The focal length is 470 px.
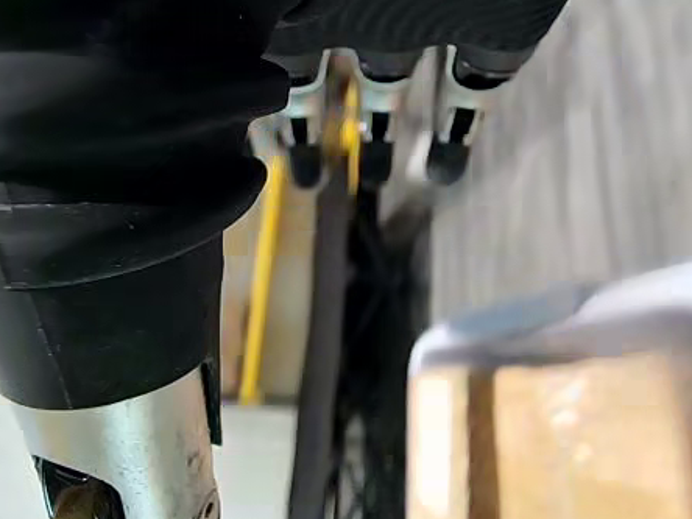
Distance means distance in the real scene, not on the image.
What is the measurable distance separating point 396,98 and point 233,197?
0.106 metres

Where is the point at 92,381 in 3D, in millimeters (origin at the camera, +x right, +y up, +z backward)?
(-36, -18, -66)

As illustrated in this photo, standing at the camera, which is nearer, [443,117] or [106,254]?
[106,254]

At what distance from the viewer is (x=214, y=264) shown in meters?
0.076

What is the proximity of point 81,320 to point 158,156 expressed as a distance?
0.026 metres

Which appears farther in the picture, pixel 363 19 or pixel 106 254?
pixel 363 19

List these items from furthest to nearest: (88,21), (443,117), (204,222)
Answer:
(443,117) > (204,222) > (88,21)

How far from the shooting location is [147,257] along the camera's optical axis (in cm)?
5.9

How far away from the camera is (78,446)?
6.9 centimetres

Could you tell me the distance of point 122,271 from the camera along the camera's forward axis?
2.35 inches

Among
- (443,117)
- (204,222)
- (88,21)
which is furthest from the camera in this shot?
(443,117)

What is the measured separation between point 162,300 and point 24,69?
0.113 feet

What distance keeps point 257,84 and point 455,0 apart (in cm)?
4.3

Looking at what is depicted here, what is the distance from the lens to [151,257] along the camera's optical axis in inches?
2.35

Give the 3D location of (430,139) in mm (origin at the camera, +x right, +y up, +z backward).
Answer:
(29, 41, -164)

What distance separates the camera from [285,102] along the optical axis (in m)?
0.073

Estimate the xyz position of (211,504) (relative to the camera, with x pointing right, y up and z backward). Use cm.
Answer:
(-2.6, -4.7, -8.9)

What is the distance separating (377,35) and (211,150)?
48 mm

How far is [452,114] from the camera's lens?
0.502 ft

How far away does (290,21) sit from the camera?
0.227 feet

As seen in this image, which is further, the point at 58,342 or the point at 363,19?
the point at 363,19

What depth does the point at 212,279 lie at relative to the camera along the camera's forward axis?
0.077m
